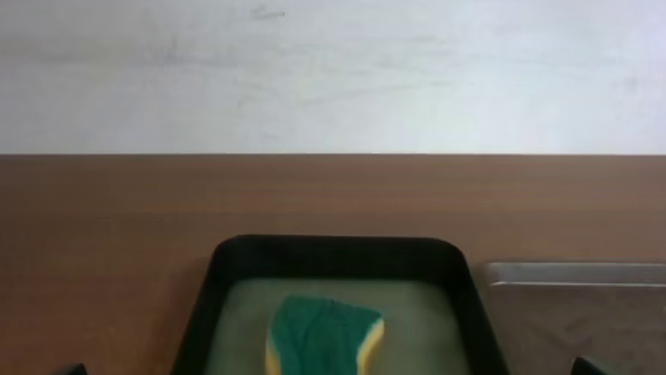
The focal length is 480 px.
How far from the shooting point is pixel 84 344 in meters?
0.326

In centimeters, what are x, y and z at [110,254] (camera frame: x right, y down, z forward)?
(-19.9, 6.0, 42.4)

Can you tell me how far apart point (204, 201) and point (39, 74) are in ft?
0.898

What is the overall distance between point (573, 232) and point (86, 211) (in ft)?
1.622

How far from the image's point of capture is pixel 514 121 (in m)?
0.633

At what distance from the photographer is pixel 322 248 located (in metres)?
0.379

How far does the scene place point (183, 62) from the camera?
58.5 centimetres

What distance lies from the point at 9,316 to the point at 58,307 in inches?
1.31

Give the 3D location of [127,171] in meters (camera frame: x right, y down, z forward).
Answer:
(-0.249, -0.018, 0.582)

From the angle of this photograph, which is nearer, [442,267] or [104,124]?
[442,267]

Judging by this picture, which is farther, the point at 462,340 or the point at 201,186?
the point at 201,186

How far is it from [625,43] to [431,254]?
1.380 feet

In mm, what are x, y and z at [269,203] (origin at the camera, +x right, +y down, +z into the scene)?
(-68, 17, 516)

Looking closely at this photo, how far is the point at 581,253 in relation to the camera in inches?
17.37

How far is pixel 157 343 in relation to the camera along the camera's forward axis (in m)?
0.329

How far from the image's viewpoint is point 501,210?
512mm

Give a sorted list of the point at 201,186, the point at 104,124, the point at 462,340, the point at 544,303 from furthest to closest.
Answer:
the point at 104,124 → the point at 201,186 → the point at 544,303 → the point at 462,340

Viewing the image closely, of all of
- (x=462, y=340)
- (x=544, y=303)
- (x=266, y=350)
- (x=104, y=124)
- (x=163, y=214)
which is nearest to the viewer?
(x=266, y=350)

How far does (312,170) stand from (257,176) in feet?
0.219

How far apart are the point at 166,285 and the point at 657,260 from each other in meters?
0.437

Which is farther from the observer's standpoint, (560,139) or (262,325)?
(560,139)

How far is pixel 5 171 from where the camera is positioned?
576 millimetres

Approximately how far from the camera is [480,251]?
1.445 feet
